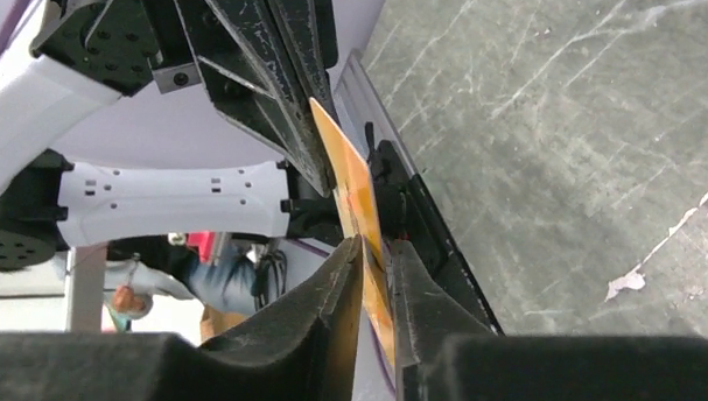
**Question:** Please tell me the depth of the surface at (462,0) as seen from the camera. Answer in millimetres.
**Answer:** 518 millimetres

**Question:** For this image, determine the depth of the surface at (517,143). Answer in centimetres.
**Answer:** 42.9 centimetres

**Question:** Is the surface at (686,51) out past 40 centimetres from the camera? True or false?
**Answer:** false

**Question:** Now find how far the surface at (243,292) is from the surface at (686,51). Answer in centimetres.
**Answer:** 93.8 centimetres

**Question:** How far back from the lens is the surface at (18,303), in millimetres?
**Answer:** 3238 millimetres

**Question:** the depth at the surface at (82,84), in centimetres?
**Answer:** 30.8 centimetres

